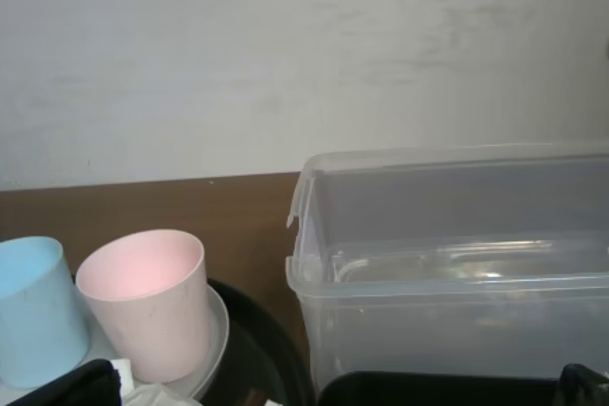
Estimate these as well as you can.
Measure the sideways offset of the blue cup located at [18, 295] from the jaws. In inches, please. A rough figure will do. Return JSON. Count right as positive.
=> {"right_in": -7}
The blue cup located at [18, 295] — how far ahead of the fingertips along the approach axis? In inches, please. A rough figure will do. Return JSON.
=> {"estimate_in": 6}
